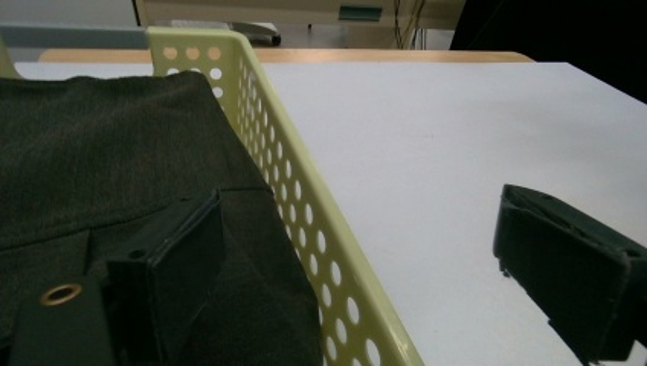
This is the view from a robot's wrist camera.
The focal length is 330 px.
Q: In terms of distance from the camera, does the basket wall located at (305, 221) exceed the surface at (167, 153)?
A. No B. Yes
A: A
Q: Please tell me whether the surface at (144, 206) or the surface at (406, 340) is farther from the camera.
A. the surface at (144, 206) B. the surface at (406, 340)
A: A
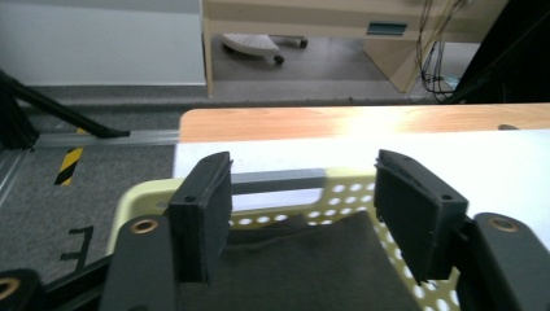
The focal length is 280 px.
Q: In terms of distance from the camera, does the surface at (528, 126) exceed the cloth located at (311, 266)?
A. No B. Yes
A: B
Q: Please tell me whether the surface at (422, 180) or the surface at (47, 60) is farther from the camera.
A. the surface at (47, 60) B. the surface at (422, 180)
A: A
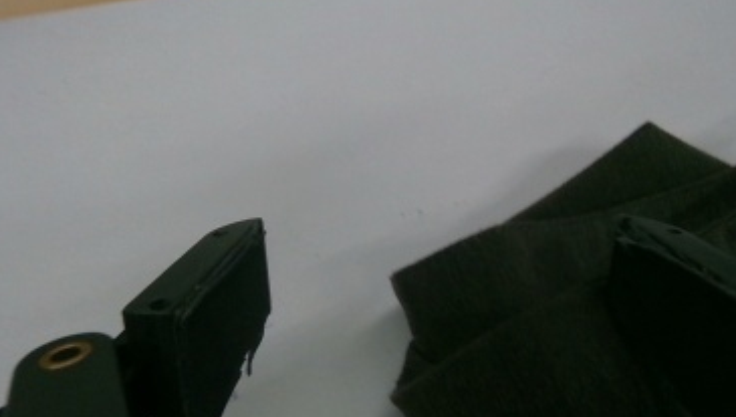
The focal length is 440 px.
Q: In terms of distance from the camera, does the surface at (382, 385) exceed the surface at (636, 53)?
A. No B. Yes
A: A
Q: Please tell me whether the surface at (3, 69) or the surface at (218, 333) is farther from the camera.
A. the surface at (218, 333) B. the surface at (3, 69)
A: B
